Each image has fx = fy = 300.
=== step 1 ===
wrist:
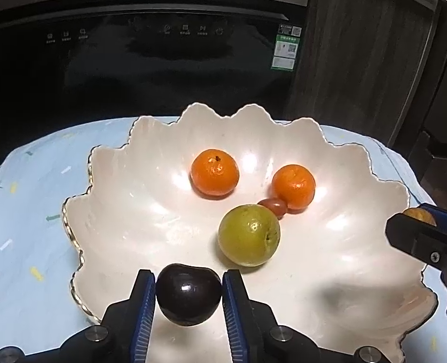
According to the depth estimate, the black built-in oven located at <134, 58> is 435 millimeters from the camera.
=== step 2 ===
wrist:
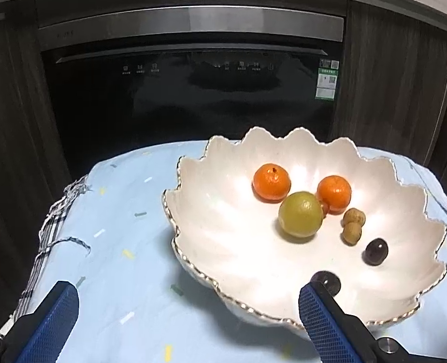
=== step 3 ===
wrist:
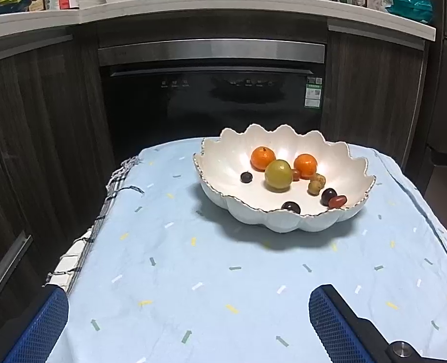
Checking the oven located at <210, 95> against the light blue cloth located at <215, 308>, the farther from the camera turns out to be the oven.
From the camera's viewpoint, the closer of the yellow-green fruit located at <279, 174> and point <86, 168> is the yellow-green fruit located at <279, 174>.
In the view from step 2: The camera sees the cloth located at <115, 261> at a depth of 273 millimeters.
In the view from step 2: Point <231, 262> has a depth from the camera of 273 millimeters.
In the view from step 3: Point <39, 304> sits 77 millimeters from the camera.
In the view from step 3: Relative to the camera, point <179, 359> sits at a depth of 238 millimeters.
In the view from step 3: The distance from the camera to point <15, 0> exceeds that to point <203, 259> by 194 millimeters.
